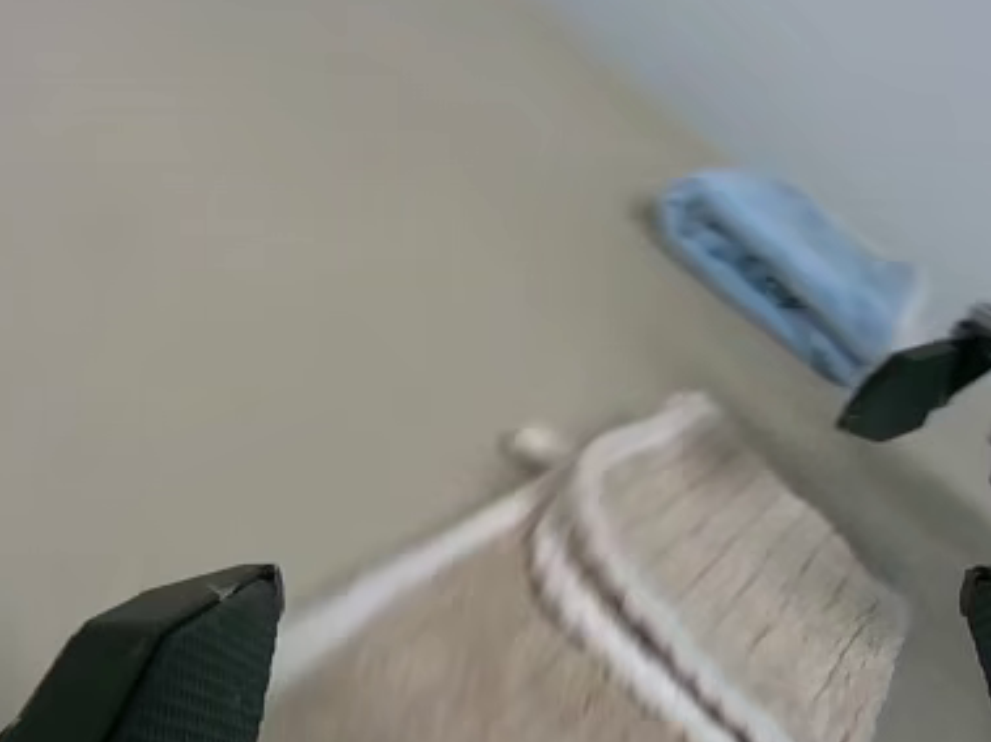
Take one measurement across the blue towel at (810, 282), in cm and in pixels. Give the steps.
Physical size ≈ 14.7 cm
Edge pixels: (669, 187), (893, 338)
Size in pixels = √((893 − 669)² + (338 − 187)²) = 270 px
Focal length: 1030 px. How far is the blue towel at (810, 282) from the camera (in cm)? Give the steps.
Depth = focal length × physical size ÷ size in pixels = 1030 × 14.7 ÷ 270 = 56.1 cm
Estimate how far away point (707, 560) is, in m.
0.332
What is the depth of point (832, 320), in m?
0.552
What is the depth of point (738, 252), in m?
0.567
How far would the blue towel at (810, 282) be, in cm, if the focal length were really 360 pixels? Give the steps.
Depth = focal length × physical size ÷ size in pixels = 360 × 14.7 ÷ 270 = 19.6 cm
